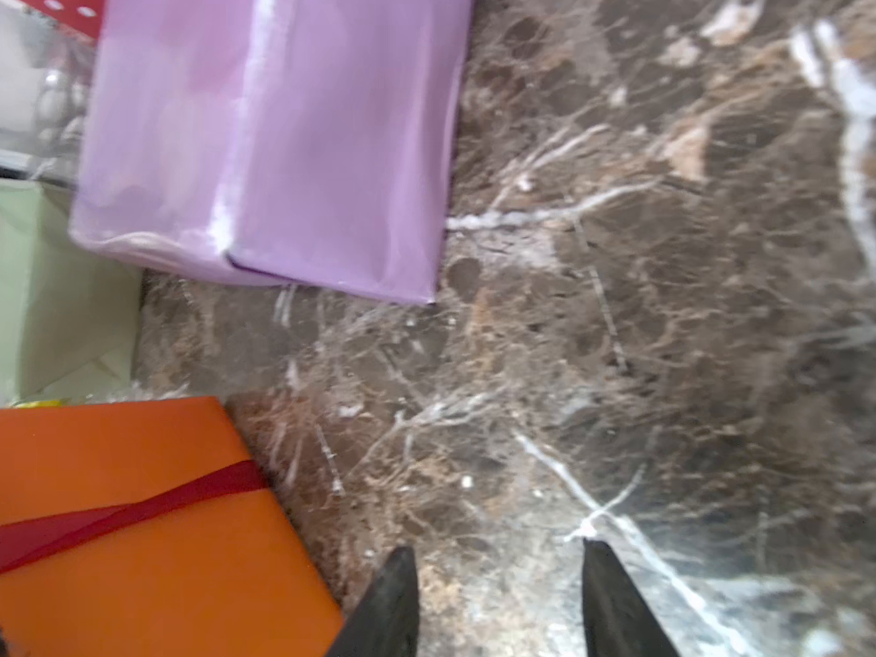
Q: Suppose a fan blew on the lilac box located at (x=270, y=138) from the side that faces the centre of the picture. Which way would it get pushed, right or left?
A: Left
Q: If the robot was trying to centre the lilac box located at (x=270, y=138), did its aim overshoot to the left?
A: No
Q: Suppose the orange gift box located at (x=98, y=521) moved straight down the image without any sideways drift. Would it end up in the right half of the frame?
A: No
